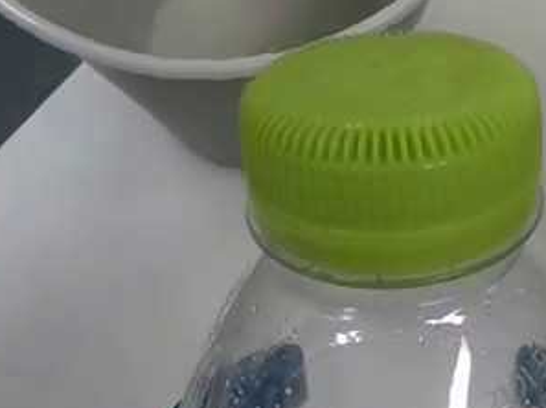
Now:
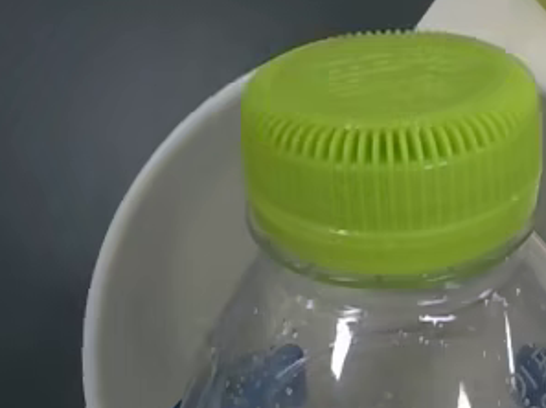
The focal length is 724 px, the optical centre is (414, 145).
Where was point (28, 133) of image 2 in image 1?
out of view
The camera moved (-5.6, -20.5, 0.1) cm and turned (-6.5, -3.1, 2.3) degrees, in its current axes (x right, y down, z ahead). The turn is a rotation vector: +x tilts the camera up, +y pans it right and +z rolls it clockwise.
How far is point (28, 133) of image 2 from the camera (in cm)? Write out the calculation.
Same point in image 1: out of view, so can't triangulate
Estimated depth: about 121.0 cm
